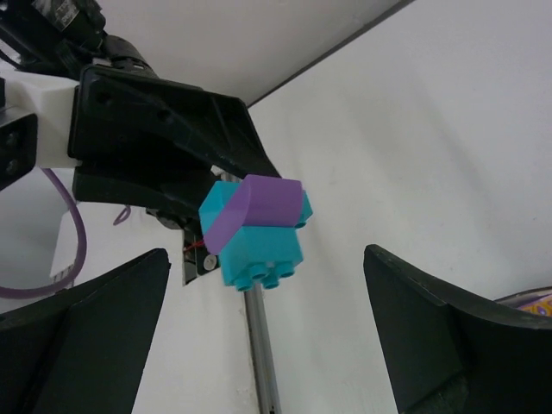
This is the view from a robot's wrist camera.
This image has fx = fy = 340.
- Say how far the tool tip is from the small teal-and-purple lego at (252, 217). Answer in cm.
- About 2.4 cm
